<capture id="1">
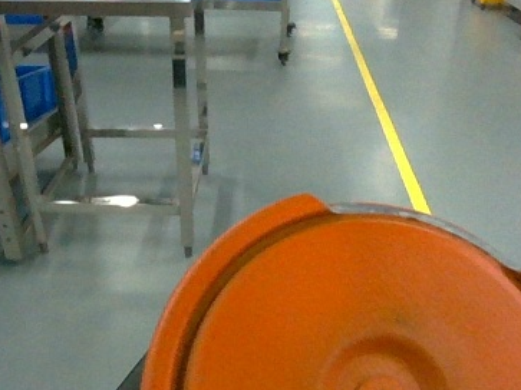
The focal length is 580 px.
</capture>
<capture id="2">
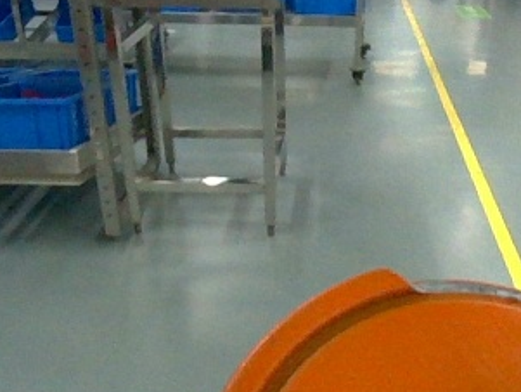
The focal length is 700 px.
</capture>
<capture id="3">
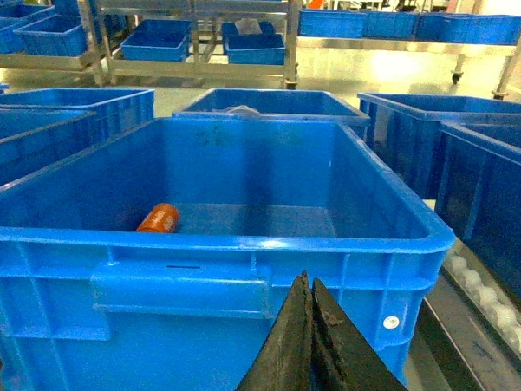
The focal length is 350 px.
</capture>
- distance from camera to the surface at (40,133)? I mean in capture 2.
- 218.3 centimeters
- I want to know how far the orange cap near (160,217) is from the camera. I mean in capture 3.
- 49.8 centimeters
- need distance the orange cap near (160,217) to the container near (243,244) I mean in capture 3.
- 33.4 centimeters
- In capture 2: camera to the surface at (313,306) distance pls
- 7.2 centimeters
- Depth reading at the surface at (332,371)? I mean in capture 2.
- 7.0 centimeters
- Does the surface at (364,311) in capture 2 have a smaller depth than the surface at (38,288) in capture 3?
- yes
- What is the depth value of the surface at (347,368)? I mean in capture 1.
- 7.1 centimeters
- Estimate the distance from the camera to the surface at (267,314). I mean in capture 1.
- 7.1 centimeters
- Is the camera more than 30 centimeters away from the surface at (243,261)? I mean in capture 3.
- no
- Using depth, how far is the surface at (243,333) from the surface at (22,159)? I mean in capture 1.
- 173.8 centimeters
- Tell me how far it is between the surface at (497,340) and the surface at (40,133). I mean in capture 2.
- 223.0 centimeters
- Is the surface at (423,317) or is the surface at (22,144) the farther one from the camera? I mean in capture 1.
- the surface at (22,144)
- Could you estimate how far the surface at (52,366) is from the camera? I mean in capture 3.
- 24.8 centimeters
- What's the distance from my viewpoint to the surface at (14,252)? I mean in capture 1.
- 174.1 centimeters
